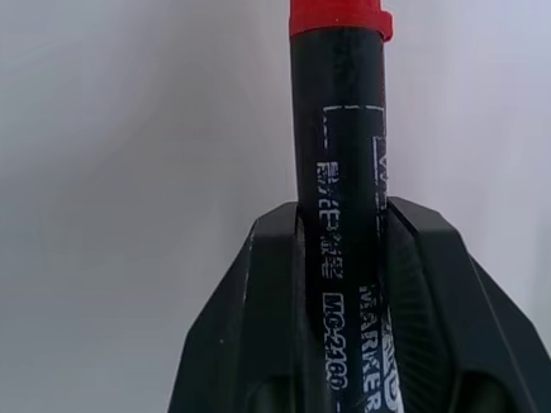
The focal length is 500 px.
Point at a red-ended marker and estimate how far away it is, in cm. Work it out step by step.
Pixel: (341, 27)
Edges: (296, 177), (385, 175)
Apparent span = sqrt((385 - 296)^2 + (177 - 175)^2) = 89 px
Actual span ≈ 1.6 cm
Depth = focal length * actual span / apparent span = 500 * 1.6 / 89 = 9.0 cm
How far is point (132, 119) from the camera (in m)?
0.111
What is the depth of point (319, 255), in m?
0.086
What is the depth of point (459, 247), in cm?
7.4
